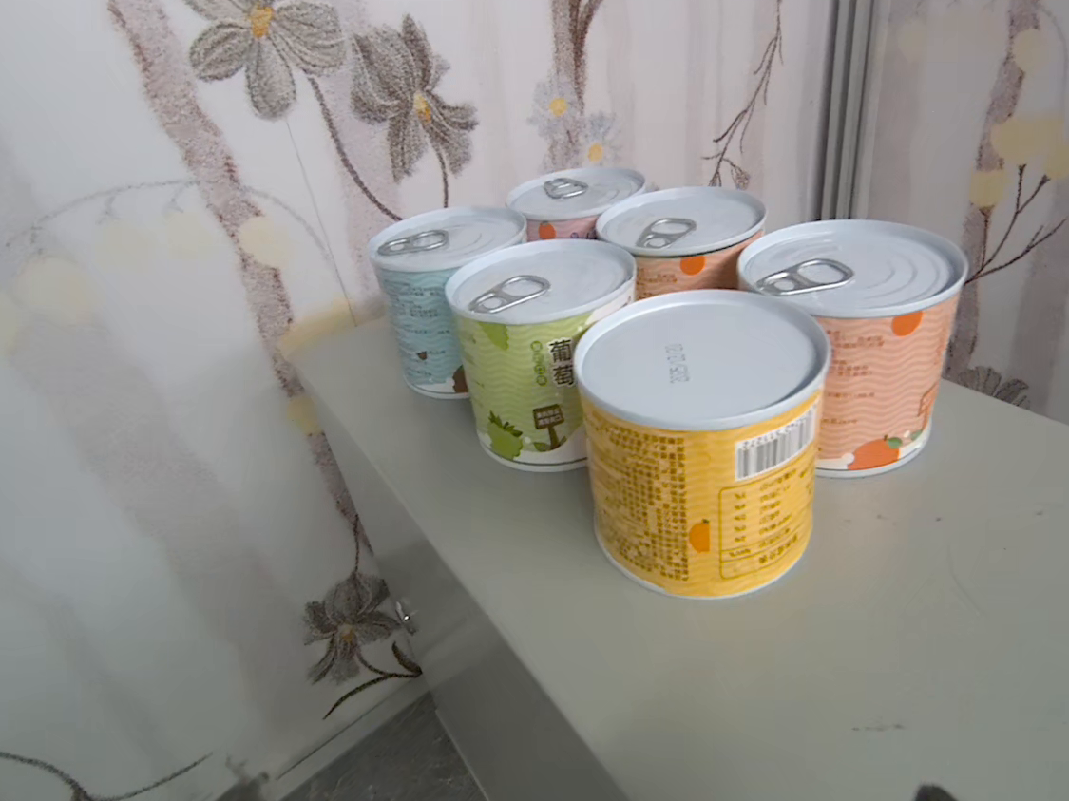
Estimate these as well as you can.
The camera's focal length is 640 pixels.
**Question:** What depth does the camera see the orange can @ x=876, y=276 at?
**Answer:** Somewhere near 22 cm.

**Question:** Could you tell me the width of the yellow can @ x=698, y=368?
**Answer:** 6 cm wide.

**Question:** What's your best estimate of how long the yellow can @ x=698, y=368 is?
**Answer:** About 9 cm.

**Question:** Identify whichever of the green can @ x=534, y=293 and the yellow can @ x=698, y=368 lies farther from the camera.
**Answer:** The green can is further away.

